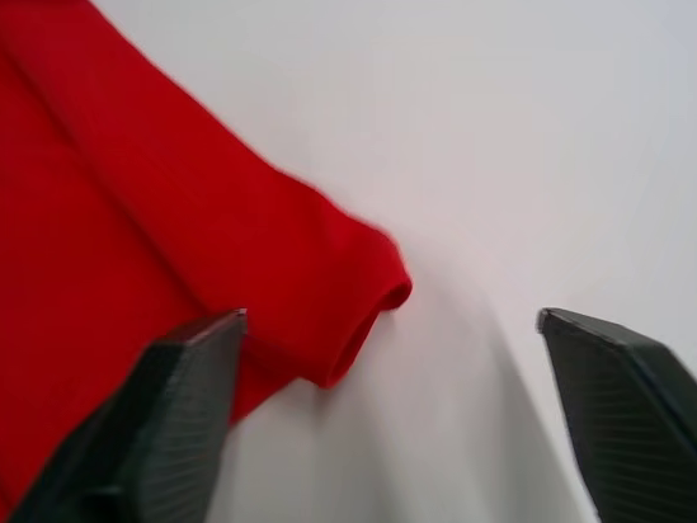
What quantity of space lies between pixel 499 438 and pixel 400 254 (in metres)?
0.050

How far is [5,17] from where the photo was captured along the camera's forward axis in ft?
0.571

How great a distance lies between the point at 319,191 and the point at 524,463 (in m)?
0.083

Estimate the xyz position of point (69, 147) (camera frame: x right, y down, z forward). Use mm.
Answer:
(-83, -34, 152)

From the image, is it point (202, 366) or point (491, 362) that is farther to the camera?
point (491, 362)

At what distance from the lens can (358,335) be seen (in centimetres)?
11.4

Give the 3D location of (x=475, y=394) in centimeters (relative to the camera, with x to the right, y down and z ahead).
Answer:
(2.8, 2.9, 10.8)

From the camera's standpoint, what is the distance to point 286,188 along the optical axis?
0.446 feet

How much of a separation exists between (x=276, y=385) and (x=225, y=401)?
2.3 cm

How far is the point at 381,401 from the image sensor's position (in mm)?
110

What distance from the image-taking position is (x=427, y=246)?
0.129 metres

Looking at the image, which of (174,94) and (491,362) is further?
(174,94)

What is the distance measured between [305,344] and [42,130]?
110 millimetres

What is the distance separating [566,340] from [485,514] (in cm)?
3.8

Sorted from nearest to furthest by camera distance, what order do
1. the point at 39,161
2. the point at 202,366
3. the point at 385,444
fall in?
the point at 202,366
the point at 385,444
the point at 39,161

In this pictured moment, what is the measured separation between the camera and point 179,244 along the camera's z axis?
12.6 cm

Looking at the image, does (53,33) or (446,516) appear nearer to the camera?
(446,516)

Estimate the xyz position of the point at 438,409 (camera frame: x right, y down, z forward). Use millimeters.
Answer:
(20, 32, 107)

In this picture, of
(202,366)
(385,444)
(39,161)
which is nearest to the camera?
(202,366)

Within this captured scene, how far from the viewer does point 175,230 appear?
128mm

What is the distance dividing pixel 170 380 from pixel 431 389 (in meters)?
0.062

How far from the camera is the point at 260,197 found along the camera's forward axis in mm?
134

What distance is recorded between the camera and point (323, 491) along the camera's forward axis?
0.101m
